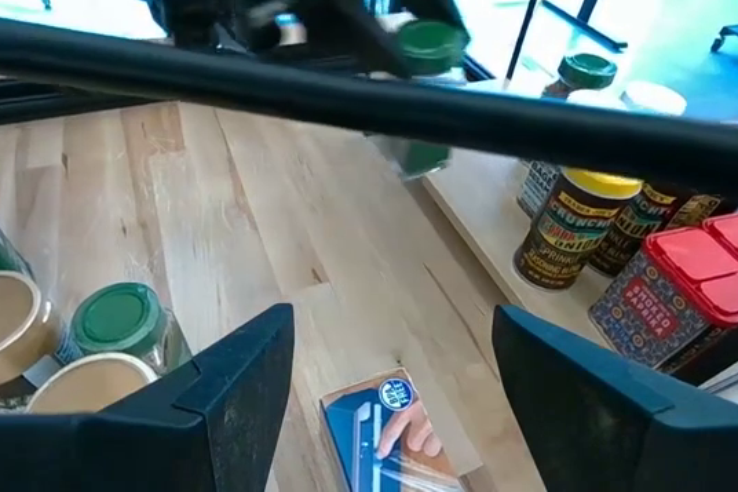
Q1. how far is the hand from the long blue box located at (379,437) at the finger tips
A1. 159 mm

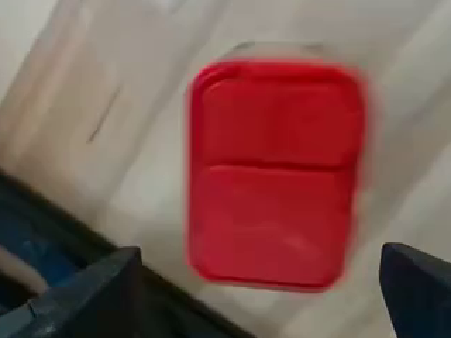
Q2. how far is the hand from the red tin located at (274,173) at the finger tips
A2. 30 mm

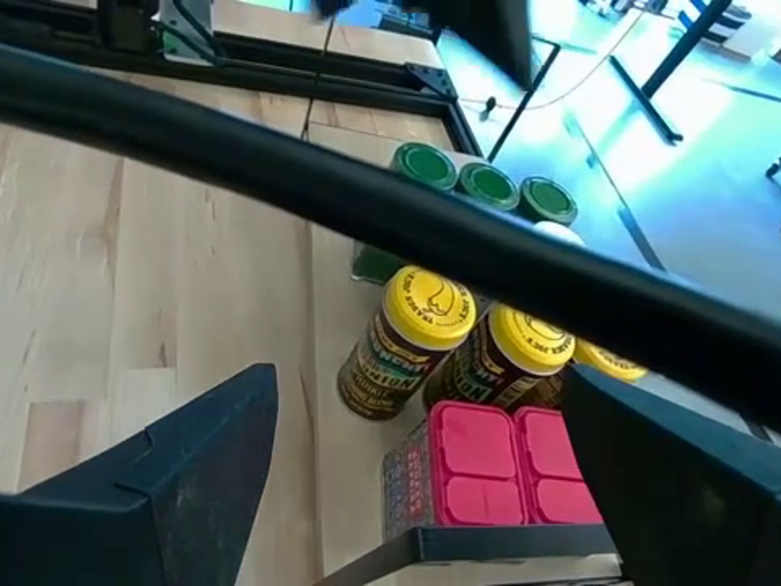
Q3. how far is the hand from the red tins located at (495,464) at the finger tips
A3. 173 mm

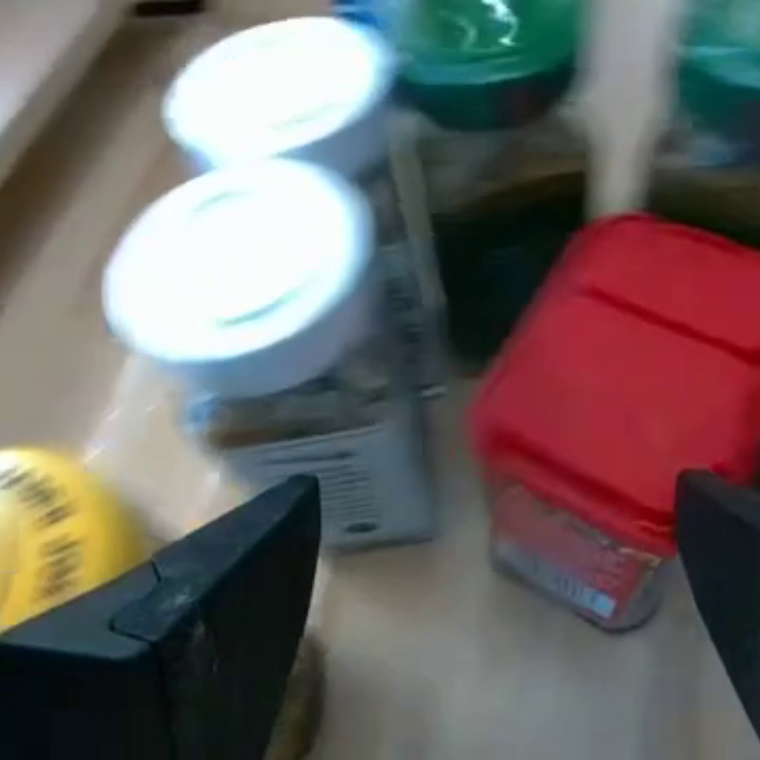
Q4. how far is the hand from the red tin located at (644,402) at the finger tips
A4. 40 mm

